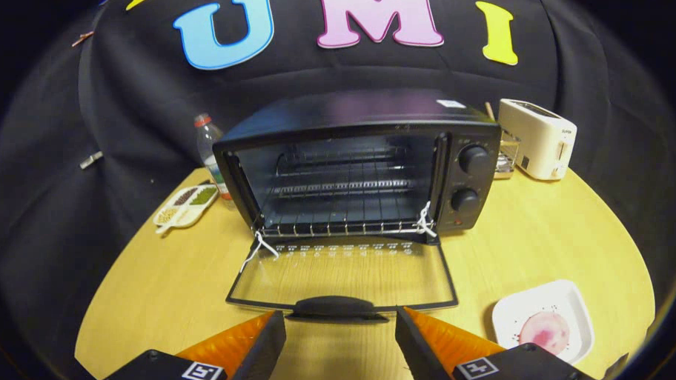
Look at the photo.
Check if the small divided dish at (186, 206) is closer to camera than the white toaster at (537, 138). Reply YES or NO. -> NO
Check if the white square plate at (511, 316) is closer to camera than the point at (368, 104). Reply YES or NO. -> YES
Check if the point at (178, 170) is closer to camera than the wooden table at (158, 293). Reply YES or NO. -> NO
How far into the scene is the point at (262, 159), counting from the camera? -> 36.4 centimetres
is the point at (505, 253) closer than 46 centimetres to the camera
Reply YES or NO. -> YES
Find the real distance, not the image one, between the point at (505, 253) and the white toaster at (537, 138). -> 30.8 centimetres
